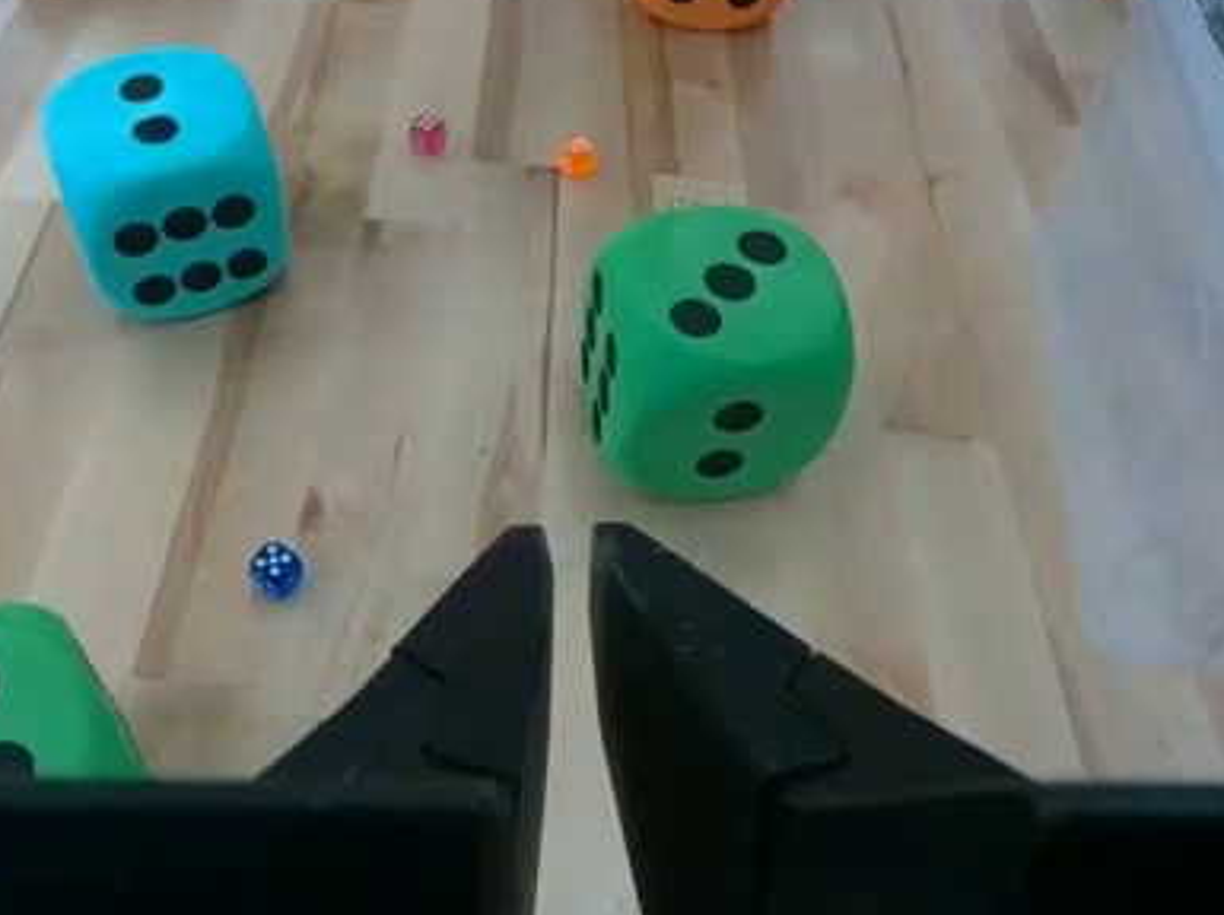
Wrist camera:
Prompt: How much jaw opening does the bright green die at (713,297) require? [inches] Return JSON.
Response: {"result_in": 3.5}

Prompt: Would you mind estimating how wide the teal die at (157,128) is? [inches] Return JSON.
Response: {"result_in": 3.1}

